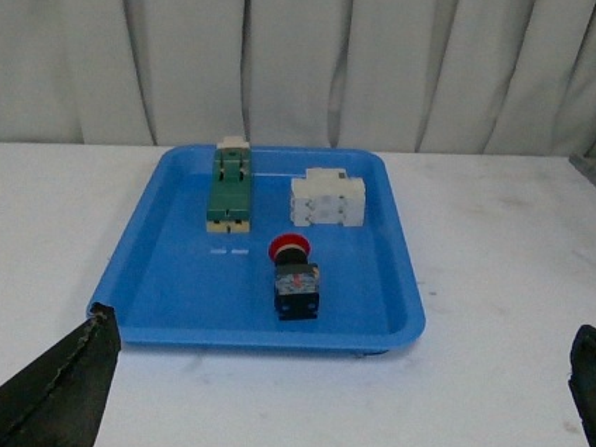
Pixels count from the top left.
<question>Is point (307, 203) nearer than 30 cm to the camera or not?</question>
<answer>no</answer>
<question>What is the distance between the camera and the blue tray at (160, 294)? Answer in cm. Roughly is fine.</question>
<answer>Estimated at 50 cm.</answer>
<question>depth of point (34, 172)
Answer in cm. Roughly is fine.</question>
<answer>Looks like 68 cm.</answer>
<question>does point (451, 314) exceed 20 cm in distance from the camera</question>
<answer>yes</answer>
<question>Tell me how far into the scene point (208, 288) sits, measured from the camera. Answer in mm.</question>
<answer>Approximately 506 mm.</answer>
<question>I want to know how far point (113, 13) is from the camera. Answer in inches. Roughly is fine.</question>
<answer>Its depth is about 25 in.</answer>
